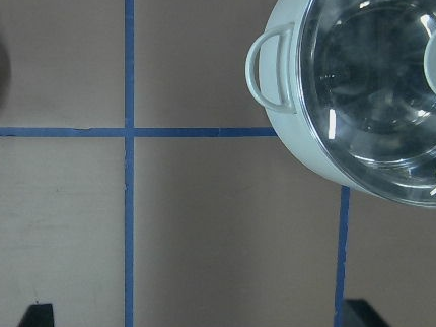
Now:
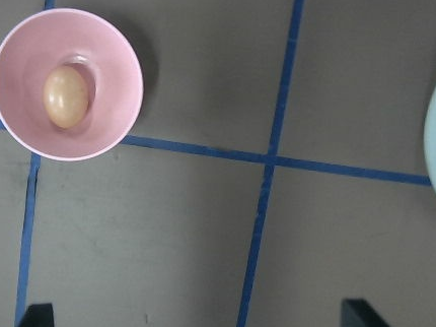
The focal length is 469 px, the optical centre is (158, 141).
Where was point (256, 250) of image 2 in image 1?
[130, 221]
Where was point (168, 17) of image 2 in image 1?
[10, 12]
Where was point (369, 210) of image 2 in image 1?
[230, 168]
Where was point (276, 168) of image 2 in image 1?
[135, 139]
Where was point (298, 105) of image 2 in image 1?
[145, 77]
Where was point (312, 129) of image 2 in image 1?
[162, 98]
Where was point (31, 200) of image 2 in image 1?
out of view
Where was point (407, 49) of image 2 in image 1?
[236, 11]
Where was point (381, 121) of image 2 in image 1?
[225, 81]
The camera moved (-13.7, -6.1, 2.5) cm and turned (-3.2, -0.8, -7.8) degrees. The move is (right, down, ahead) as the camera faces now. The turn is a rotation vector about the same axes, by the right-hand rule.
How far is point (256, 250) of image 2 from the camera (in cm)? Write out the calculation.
Same point in image 1: (130, 221)
Lens distortion: small
With the camera's turn undone = (130, 221) rotated by (3.2, 0.8, 7.8) degrees = (128, 190)
Disparity in x = 128 - 256 = -128 px
Pixels from centre = 128 - 158 = -30 px
Depth = (focal length * move right - pixels from centre * move ahead) / disparity = (469 * (-13.7) - (-30) * 2.5) / (-128) = (-6425.3 - (-75)) / (-128) = -6350.3 / (-128) = 49.6 cm
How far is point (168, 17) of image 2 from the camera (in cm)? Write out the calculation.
Same point in image 1: (10, 12)
Lens distortion: small
With the camera's turn undone = (10, 12) rotated by (3.2, 0.8, 7.8) degrees = (35, -35)
Disparity in x = 35 - 168 = -133 px
Pixels from centre = 35 - 158 = -123 px
Depth = (focal length * move right - pixels from centre * move ahead) / disparity = (469 * (-13.7) - (-123) * 2.5) / (-133) = (-6425.3 - (-307.5)) / (-133) = -6117.8 / (-133) = 46.0 cm
